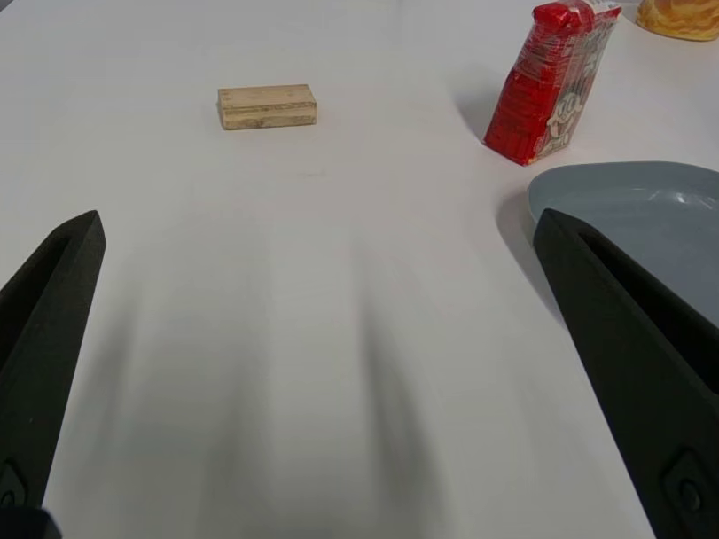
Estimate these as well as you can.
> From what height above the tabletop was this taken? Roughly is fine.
0.18 metres
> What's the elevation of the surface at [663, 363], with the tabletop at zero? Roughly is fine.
0.12 metres
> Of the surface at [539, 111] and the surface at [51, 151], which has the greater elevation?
the surface at [539, 111]
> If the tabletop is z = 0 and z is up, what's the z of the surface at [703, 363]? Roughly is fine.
0.12 metres
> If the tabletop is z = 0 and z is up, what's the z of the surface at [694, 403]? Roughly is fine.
0.12 metres
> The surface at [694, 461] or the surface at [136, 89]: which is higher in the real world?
the surface at [694, 461]
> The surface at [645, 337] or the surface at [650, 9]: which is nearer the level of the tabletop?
the surface at [650, 9]
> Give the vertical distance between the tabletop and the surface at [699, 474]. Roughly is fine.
0.11 metres
